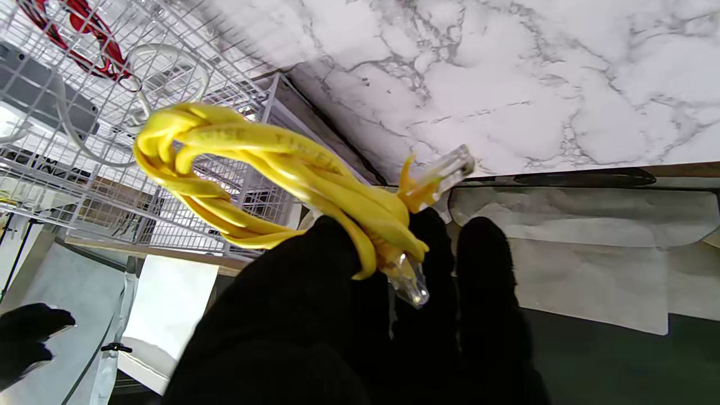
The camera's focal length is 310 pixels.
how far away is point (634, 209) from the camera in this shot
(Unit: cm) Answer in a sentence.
From the viewpoint of this photo, point (634, 209) is 56.4cm away.

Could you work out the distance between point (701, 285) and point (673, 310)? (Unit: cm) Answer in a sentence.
Measured in 3D, the distance from point (701, 285) to point (673, 310) is 6.1cm.

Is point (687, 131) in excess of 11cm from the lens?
Yes

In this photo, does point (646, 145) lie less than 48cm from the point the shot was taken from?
Yes

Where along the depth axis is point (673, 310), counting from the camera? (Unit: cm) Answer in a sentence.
Point (673, 310) sits 48.0cm from the camera.

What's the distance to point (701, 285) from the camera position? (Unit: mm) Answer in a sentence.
Seen from the camera, point (701, 285) lies at a depth of 479mm.

